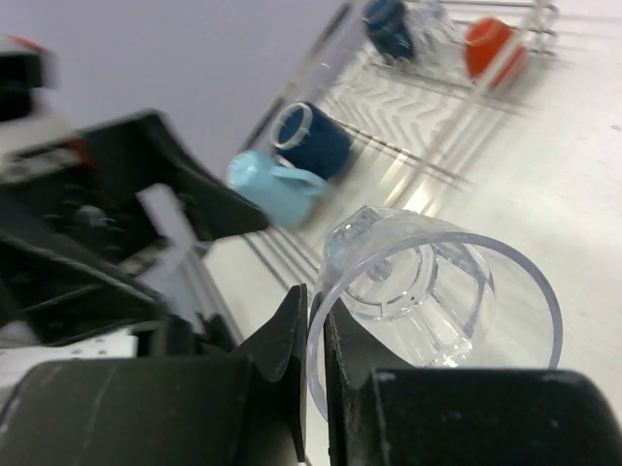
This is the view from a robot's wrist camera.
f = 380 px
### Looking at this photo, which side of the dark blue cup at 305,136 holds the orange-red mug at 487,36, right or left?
right

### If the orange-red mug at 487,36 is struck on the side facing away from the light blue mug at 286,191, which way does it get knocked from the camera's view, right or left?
left

